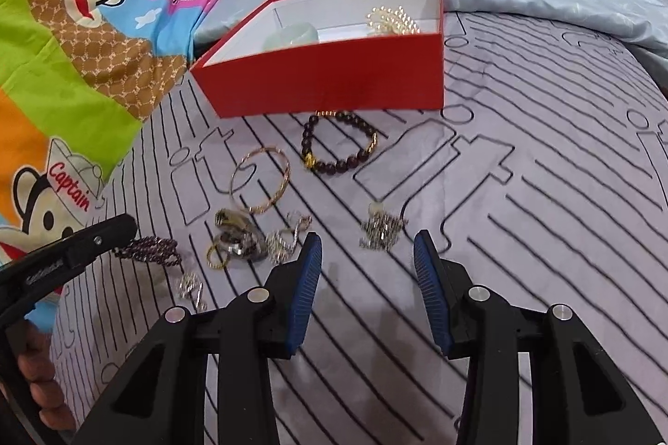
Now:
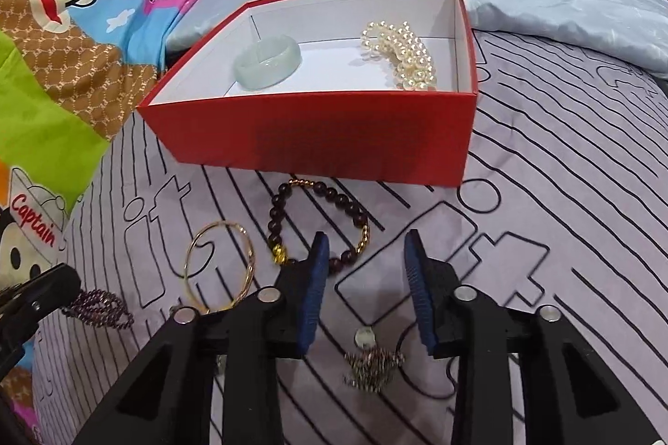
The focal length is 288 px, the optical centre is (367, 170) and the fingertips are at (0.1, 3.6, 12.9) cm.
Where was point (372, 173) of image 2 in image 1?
[377, 105]
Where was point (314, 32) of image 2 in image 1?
[327, 20]
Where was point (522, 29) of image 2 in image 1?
[496, 8]
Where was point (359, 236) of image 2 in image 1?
[369, 142]
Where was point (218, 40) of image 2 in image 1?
[248, 28]
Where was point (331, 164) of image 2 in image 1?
[346, 103]
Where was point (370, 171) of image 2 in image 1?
[375, 104]
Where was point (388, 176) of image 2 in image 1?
[389, 106]
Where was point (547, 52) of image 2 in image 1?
[517, 23]
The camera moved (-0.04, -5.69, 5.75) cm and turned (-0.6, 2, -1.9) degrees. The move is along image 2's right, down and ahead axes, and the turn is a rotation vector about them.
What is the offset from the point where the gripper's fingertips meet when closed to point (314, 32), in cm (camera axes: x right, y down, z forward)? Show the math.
Same point in image 1: (327, 20)
Lens distortion: too large to triangulate
Depth ~ 28.3 cm
Right of the camera ~ -5.7 cm
Down from the camera ~ -14.9 cm
From the fingertips = (right, down, depth) - fingertips = (-5.7, -14.9, 28.3) - (0.1, 3.6, 12.9) = (-5.8, -18.5, 15.4) cm
Would closing now pinch that exact spot? no
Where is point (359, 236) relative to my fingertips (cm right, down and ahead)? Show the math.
Same point in image 1: (369, 142)
Lens distortion: small
Corrected for the turn = (369, 142) rotated by (0.6, -2, 1.9) degrees = (360, 139)
Disparity in y = 139 - 236 = -97 px
Pixels from centre = 139 - 170 = -31 px
Depth = (focal length * move down - pixels from centre * move ahead) / disparity = (288 * (-5.69) - (-31) * 5.75) / (-97) = (-1638.72 - (-178.25)) / (-97) = -1460.47 / (-97) = 15.1 cm
Right of the camera = (x - centre x) * depth / focal length = (359 - 367) * 15.1 / 288 = -0.4 cm
Down from the camera = (y - centre y) * depth / focal length = (236 - 170) * 15.1 / 288 = 3.5 cm
From the fingertips = (right, down, depth) - fingertips = (-0.4, 3.5, 15.1) - (0.1, 3.6, 12.9) = (-0.5, -0.1, 2.2) cm
Would closing now pinch that exact spot? no
